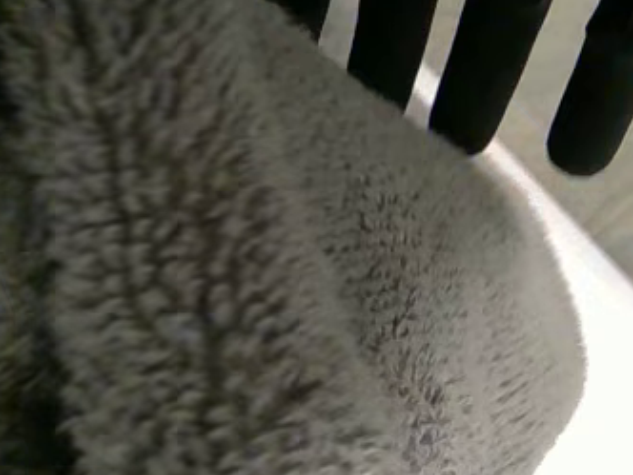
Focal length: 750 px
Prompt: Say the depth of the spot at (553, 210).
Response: Looking through the camera, the spot at (553, 210) is about 67.9 centimeters away.

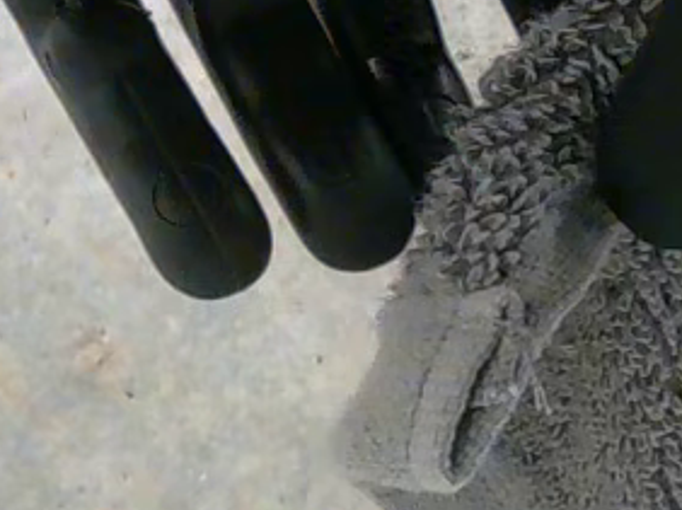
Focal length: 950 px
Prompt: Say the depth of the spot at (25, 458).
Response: Looking through the camera, the spot at (25, 458) is about 62.2 centimeters away.

